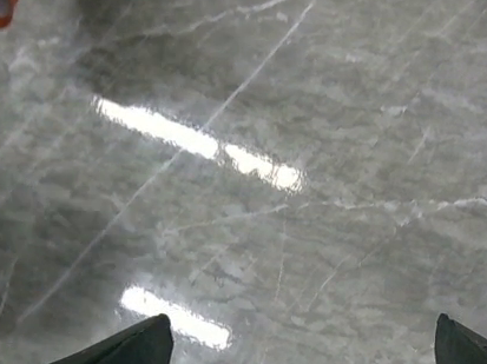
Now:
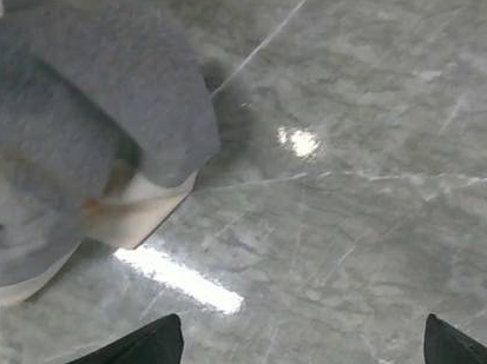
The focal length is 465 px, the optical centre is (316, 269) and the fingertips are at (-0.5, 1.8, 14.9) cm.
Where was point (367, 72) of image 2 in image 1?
[338, 109]
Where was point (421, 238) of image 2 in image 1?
[398, 261]
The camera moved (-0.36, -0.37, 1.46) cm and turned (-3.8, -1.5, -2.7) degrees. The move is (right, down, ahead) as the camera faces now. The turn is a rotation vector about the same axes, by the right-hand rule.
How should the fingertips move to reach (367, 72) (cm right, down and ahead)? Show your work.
In image 1: (338, 109)
Lens distortion: small
Without the rotation = (338, 109) rotated by (3.8, 1.5, 2.7) degrees = (359, 75)
Disparity in x = 359 - 367 = -8 px, too small to triangulate
Depth ≈ 30.0 cm
Right of the camera = (x - centre x) · depth / focal length = (367 - 316) · 30.0 / 465 = 3.3 cm
Down from the camera = (y - centre y) · depth / focal length = (72 - 269) · 30.0 / 465 = -12.7 cm
From the fingertips = (right, down, depth) - fingertips = (3.3, -12.7, 30.0) - (-0.5, 1.8, 14.9) = (3.8, -14.5, 15.1) cm
Would the fingertips close on that exact spot? no
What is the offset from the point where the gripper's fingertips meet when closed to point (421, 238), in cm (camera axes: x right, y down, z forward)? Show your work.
In image 1: (398, 261)
Lens distortion: small
Without the rotation = (398, 261) rotated by (3.8, 1.5, 2.7) degrees = (412, 234)
Disparity in x = 412 - 421 = -9 px, too small to triangulate
Depth ≈ 30.2 cm
Right of the camera = (x - centre x) · depth / focal length = (421 - 316) · 30.2 / 465 = 6.8 cm
Down from the camera = (y - centre y) · depth / focal length = (238 - 269) · 30.2 / 465 = -2.0 cm
From the fingertips = (right, down, depth) - fingertips = (6.8, -2.0, 30.2) - (-0.5, 1.8, 14.9) = (7.3, -3.8, 15.3) cm
Would the fingertips close on that exact spot? no
